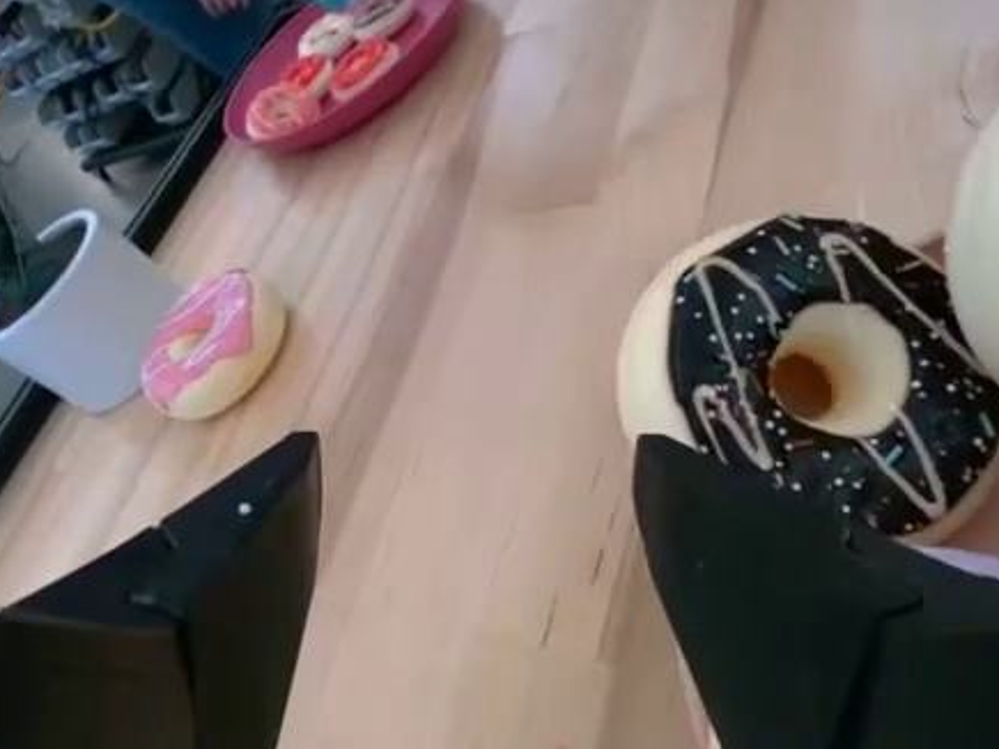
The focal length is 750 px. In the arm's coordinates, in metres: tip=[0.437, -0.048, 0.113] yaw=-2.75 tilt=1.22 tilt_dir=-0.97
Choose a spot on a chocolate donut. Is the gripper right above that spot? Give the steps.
Chocolate donut: pixel (821, 380)
Spot straight below the gripper: (690, 731)
Offset right in the image ≈ 0.057 m
Offset up in the image ≈ 0.051 m
Image right, in the arm's axes = (cos(yaw), sin(yaw)) = (cos(-2.75), sin(-2.75)) = (-0.924, -0.382)
Image up, in the arm's axes = (-sin(yaw), cos(yaw)) = (0.382, -0.924)
Move = offset right × image right + offset up × image up = 0.057 × (-0.924, -0.382) + 0.051 × (0.382, -0.924) = (-0.033, -0.069) m
Goal = tip + move = (0.437, -0.048) + (-0.033, -0.069) = (0.404, -0.117) m
Length of the move = √((-0.033)² + (-0.069)²) = 0.076 m
Lined up (within 0.02 m)? 0.076 ≥ 0.02, so no
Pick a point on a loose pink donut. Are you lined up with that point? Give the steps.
Loose pink donut: pixel (219, 343)
Spot straight below the gripper: (690, 731)
Offset right in the image ≈ -0.162 m
Offset up in the image ≈ 0.188 m
Image right, in the arm's axes = (cos(yaw), sin(yaw)) = (cos(-2.75), sin(-2.75)) = (-0.924, -0.382)
Image up, in the arm's axes = (-sin(yaw), cos(yaw)) = (0.382, -0.924)
Move = offset right × image right + offset up × image up = -0.162 × (-0.924, -0.382) + 0.188 × (0.382, -0.924) = (0.222, -0.112) m
Goal = tip + move = (0.437, -0.048) + (0.222, -0.112) = (0.659, -0.160) m
Length of the move = √(0.222² + (-0.112)²) = 0.249 m
Lined up (within 0.02 m)? 0.249 ≥ 0.02, so no
